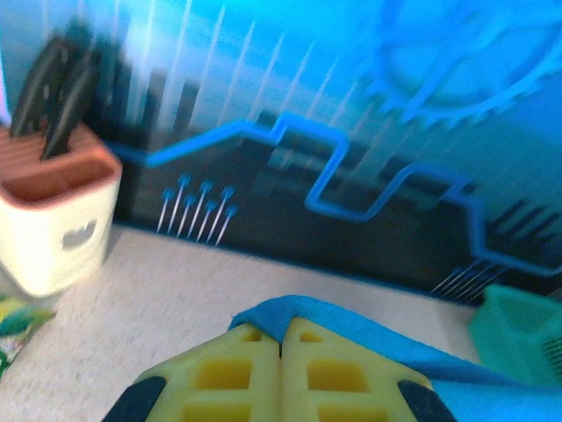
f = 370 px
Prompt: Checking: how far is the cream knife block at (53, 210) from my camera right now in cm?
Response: 39.3 cm

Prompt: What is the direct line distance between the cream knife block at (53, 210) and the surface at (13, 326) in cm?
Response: 17.8 cm

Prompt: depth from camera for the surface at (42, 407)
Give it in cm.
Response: 43.1 cm

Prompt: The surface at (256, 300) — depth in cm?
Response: 64.4 cm

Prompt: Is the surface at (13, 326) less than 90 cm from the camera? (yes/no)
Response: yes

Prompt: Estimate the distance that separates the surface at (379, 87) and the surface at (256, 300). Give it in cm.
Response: 39.6 cm

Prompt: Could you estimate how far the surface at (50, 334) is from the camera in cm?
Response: 48.4 cm

